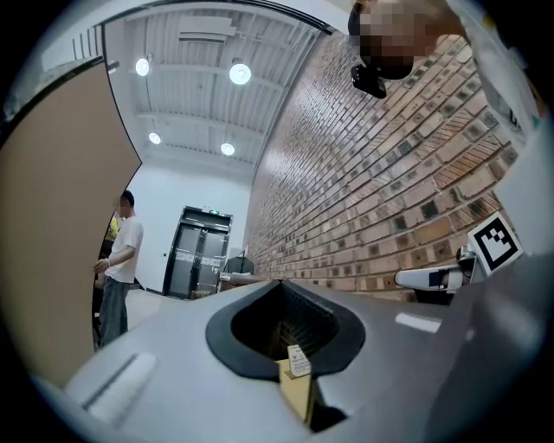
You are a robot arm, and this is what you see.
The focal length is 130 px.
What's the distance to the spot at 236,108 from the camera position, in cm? The spot at 236,108 lies at roughly 348.9 centimeters from the camera.
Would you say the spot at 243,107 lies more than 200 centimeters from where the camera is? Yes
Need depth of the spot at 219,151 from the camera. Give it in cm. The spot at 219,151 is at a depth of 509.7 centimeters.
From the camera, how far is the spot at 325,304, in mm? The spot at 325,304 appears at a camera distance of 68 millimeters.
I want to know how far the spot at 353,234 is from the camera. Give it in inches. The estimated depth of the spot at 353,234 from the camera is 20.3 inches.
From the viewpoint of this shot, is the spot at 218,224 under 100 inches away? No
